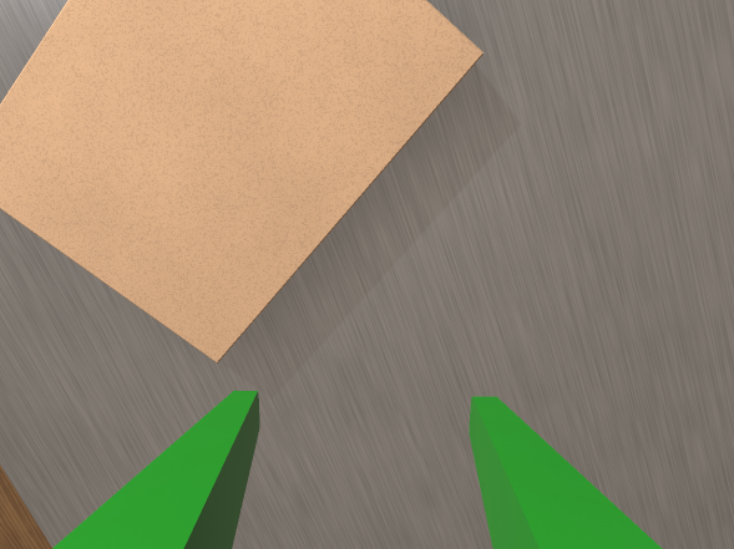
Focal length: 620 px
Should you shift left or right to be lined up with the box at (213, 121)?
My answer: left.
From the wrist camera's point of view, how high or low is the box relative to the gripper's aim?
Estimate: 68 millimetres up.
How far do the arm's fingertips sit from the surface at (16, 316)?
It's 281 millimetres.
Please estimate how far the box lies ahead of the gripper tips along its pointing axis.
The box: 147 millimetres.
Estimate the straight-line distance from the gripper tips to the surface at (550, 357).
Roughly 239 millimetres.
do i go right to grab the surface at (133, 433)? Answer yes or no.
no
